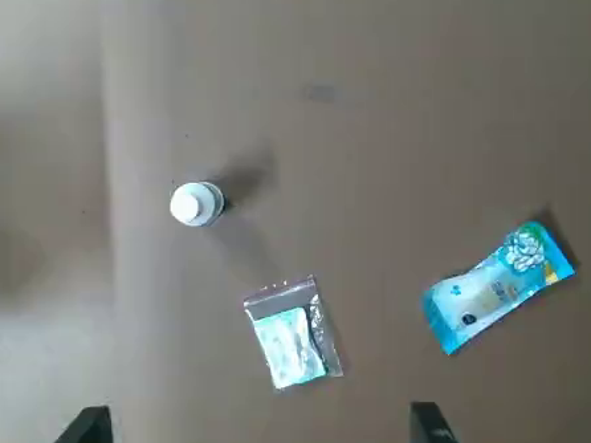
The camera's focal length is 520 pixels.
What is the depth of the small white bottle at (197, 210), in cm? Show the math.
Physical span ≈ 4.6 cm
Endpoints: (197, 182), (197, 226)
Span in pixels = 226 − 182 = 44 px
Depth = focal length × physical span / span in pixels = 520 × 4.6 / 44 = 54.4 cm
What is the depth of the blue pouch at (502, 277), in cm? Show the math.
Physical span ≈ 16.8 cm
Endpoints: (431, 325), (555, 244)
Span in pixels = √((555 − 431)² + (325 − 244)²) = 148 px
Depth = focal length × physical span / span in pixels = 520 × 16.8 / 148 = 59.0 cm
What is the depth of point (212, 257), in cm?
61.0
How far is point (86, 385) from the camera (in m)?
0.636
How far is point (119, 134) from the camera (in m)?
0.599
